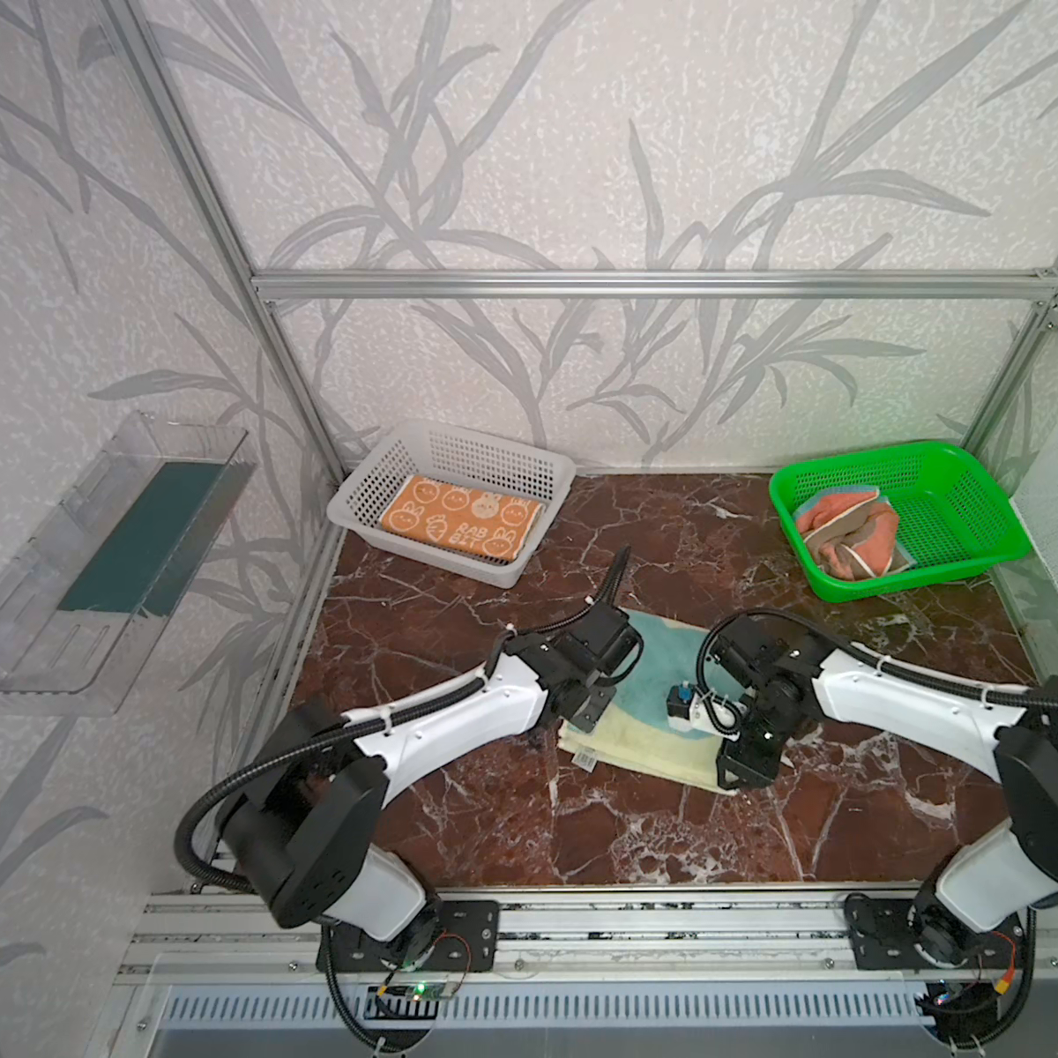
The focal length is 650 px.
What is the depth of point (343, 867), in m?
0.45
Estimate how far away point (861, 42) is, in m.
0.76
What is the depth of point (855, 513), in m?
1.13
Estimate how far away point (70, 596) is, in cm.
66.4
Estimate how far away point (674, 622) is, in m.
1.02
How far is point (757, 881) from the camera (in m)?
0.80
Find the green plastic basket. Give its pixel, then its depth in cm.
(956, 519), 115.9 cm
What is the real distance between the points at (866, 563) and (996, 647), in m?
0.23
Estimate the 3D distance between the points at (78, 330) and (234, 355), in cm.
27.9
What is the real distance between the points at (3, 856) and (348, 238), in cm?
81.4
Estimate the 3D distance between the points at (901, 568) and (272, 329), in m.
1.08
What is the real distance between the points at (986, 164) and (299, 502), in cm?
118.1
